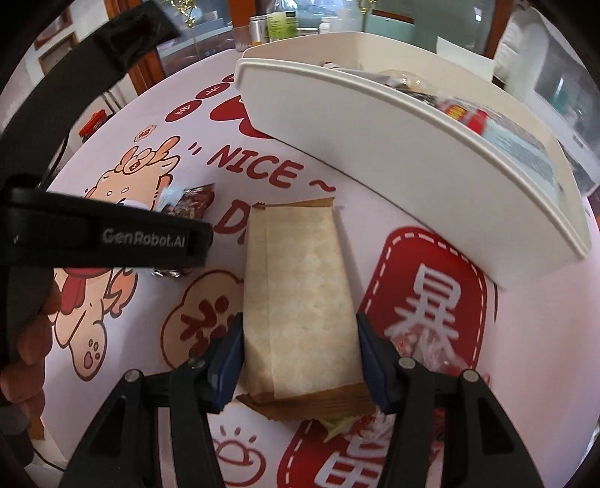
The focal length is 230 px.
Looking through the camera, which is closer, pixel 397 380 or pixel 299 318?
pixel 397 380

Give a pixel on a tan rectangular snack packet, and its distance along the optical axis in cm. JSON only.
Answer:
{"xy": [300, 293], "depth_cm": 11.0}

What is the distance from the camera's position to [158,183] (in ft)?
0.599

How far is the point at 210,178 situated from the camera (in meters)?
0.179

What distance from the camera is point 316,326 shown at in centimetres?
10.2

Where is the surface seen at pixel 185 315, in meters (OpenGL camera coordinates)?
(-0.073, -0.036, -0.129)

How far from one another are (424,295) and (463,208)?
5.9cm

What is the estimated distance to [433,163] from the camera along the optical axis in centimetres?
10.3

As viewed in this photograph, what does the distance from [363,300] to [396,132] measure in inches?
3.86

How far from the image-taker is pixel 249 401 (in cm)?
8.9

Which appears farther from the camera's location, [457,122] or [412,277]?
[412,277]

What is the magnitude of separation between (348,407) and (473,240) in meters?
0.124

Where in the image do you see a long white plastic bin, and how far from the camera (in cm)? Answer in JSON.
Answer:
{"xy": [375, 158], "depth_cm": 13.3}

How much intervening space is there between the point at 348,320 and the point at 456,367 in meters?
0.084

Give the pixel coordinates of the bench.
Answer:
(525, 338)

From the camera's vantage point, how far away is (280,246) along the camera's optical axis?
0.405ft

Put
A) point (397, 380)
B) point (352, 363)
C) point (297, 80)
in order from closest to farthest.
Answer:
1. point (397, 380)
2. point (352, 363)
3. point (297, 80)

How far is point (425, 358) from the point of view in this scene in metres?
0.112

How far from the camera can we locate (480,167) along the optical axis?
80 millimetres

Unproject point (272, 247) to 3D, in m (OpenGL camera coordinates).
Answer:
(-0.015, 0.006, -0.123)
